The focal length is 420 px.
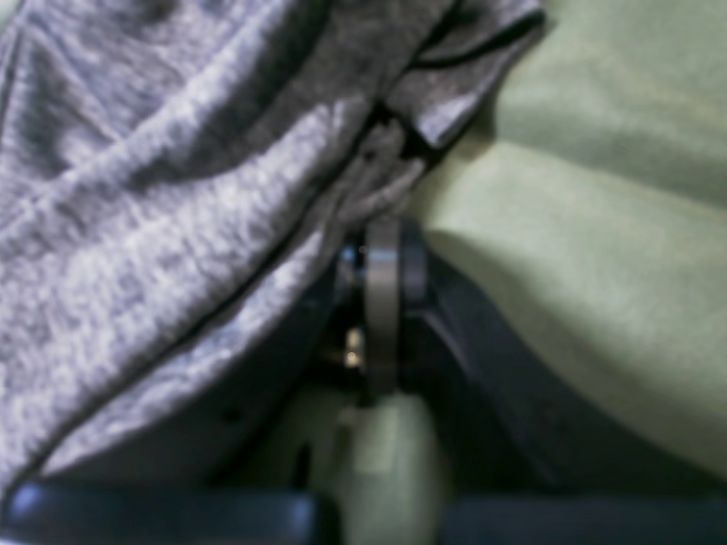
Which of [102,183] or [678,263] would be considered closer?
[678,263]

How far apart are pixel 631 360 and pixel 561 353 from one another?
14 millimetres

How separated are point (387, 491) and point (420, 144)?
0.09m

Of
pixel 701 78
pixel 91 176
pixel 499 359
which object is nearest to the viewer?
pixel 499 359

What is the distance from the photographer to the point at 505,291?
10.2 cm

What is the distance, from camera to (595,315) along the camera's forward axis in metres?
0.09

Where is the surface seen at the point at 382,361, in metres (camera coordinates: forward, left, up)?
(0.096, -0.005, -0.021)

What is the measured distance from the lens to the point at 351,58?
110 mm

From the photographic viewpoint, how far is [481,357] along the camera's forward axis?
68mm

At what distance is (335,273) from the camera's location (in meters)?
0.10

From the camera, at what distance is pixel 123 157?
0.12 metres

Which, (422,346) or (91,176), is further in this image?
(91,176)

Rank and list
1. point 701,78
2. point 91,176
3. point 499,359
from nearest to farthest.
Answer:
point 499,359 → point 701,78 → point 91,176

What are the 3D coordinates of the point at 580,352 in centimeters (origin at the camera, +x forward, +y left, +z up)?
(9.3, -5.0, -1.9)

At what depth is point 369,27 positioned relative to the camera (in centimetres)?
10.8

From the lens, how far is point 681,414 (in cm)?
8.3

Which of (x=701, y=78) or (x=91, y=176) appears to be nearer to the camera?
(x=701, y=78)

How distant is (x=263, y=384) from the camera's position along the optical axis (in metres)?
0.07

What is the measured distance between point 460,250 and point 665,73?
6.4 cm

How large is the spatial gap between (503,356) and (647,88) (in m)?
0.08

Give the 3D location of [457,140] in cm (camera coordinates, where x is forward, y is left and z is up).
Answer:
(11.5, -2.7, 3.7)

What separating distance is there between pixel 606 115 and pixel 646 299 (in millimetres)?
46
